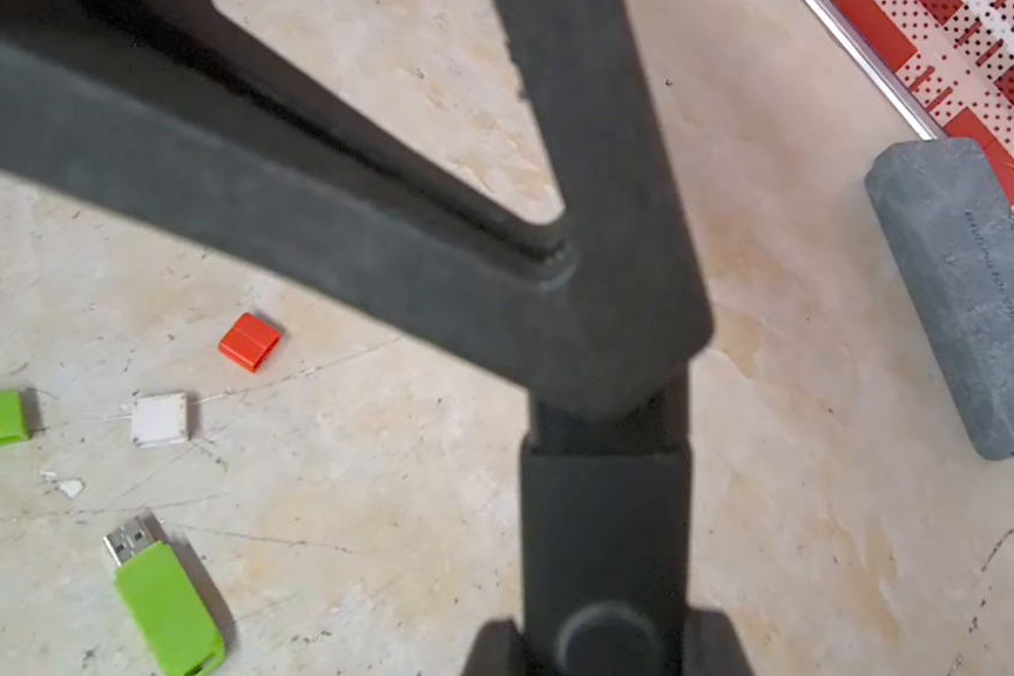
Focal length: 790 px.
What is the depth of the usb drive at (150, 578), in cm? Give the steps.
Actual size ≈ 5.6 cm
Opposite edges: (121, 526), (204, 675)
Size in the image = √((204 − 121)² + (675 − 526)²) = 171 px
Depth = focal length × actual size / size in the image = 790 × 5.6 / 171 = 25.9 cm
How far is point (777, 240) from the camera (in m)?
0.43
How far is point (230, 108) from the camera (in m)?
0.06
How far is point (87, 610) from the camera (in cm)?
26.4
